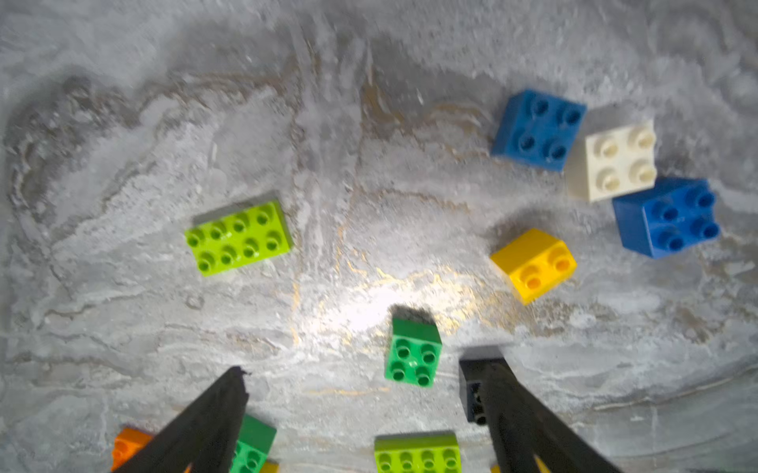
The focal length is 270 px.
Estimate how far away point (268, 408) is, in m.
0.210
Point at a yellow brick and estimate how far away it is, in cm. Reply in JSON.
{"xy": [538, 263], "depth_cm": 14.2}
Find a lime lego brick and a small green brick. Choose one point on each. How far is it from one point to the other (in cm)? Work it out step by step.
Lime lego brick: pixel (404, 454), depth ≈ 20.0 cm
Small green brick: pixel (248, 237), depth ≈ 16.9 cm
Offset across the image ≈ 18.5 cm
Depth offset = 20.0 − 16.9 = 3.1 cm
Total distance = √(offset across the image² + depth offset²) = √(18.5² + 3.1²) = 18.8 cm
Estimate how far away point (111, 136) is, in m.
0.170
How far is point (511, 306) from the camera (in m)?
0.179
